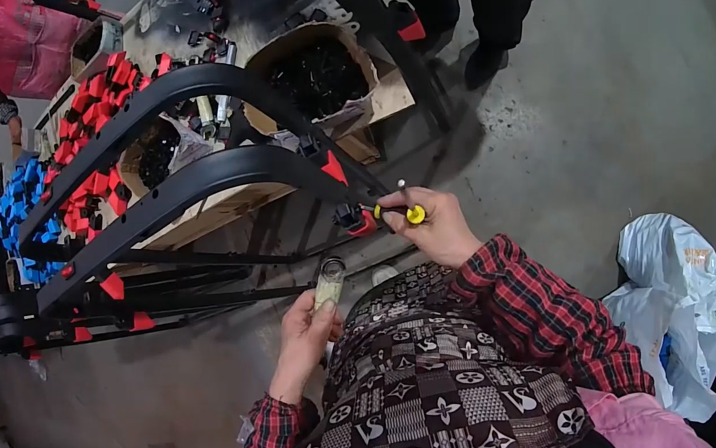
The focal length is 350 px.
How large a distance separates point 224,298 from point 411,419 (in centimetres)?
143.8

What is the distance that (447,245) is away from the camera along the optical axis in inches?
13.52

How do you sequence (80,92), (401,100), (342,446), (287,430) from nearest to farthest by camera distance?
1. (342,446)
2. (287,430)
3. (401,100)
4. (80,92)

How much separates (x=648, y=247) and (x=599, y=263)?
0.725 ft

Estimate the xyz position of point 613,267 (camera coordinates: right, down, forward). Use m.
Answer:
(0.992, 0.163, 1.096)

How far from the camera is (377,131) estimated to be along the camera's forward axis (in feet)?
4.191

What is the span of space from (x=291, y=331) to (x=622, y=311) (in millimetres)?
1037

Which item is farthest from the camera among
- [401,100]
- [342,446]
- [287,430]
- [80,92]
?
[80,92]

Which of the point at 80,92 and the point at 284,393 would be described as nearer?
the point at 284,393

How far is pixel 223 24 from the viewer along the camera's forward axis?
1.859 feet

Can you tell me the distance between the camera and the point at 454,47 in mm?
1176

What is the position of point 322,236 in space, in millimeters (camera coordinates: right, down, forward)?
(-137, 47, 1350)

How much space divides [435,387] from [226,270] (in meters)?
1.381

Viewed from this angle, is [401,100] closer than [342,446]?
No

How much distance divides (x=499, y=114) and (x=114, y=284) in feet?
4.086

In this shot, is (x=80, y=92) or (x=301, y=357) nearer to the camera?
(x=301, y=357)

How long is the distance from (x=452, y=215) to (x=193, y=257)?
1457 millimetres

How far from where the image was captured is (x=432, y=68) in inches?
47.02

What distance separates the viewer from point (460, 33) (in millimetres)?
1156

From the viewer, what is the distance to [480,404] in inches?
7.81

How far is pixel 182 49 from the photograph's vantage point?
1.966 feet

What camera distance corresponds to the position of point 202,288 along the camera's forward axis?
1.535 meters

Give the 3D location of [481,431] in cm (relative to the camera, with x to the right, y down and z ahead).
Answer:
(7.6, 12.6, 17.9)
